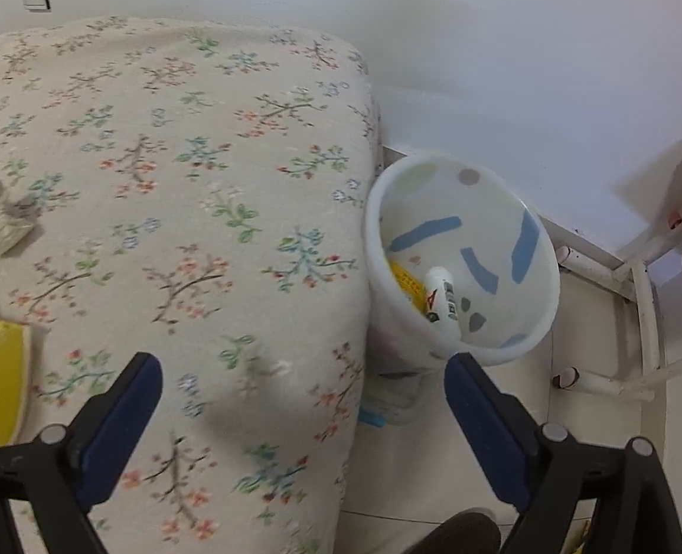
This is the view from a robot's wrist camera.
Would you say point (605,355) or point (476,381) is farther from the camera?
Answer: Point (605,355) is more distant.
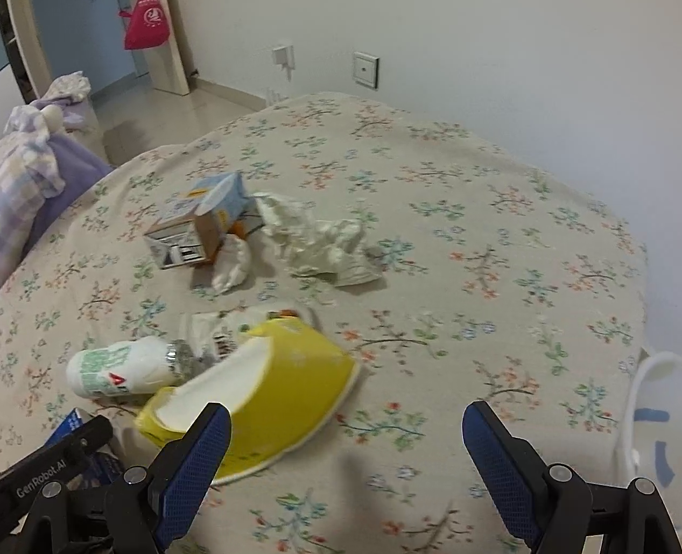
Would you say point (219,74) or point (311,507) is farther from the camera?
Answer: Point (219,74) is more distant.
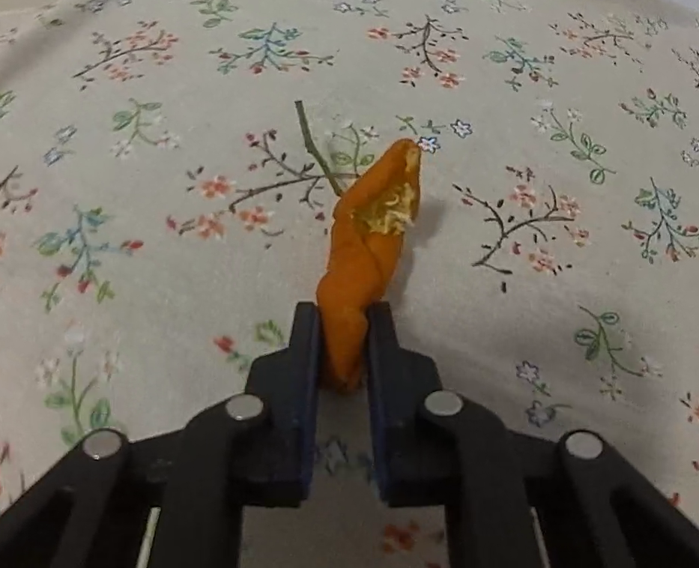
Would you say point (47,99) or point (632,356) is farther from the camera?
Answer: Point (47,99) is more distant.
